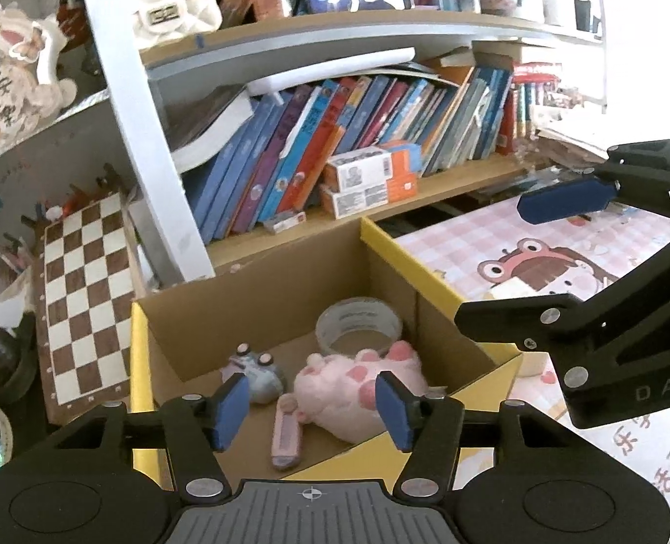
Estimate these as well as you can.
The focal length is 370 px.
Using depth, how far is pixel (x=236, y=187) from pixel (x=484, y=361)? Use mm. 400 millimeters
For this image, determine the depth of pixel (x=484, y=361). Use mm. 231 millimeters
Please report the distance between the lens and pixel (x=485, y=356). Use mm. 227 millimeters
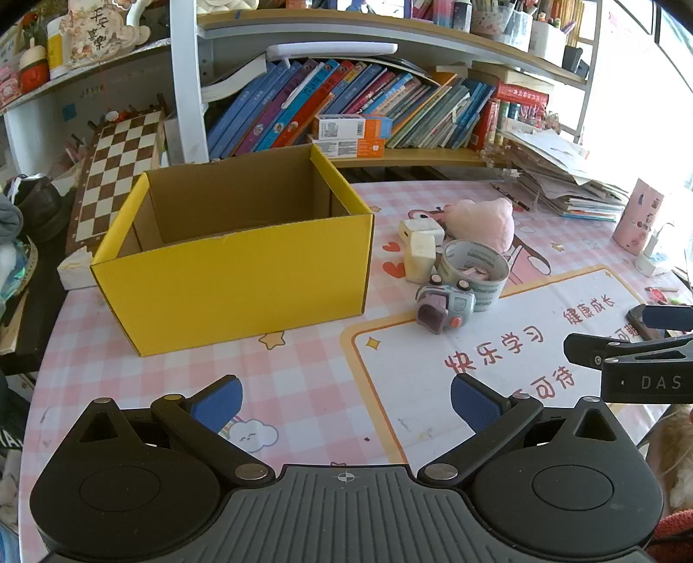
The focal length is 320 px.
Using depth, how far is pixel (x=376, y=111) from pixel (x=464, y=197)? Use mm. 245 millimeters
For this image, determine the depth of pixel (x=159, y=295). Use mm. 239 millimeters
Please report the distance between the lens and pixel (x=464, y=197). Use mm. 573 millimeters
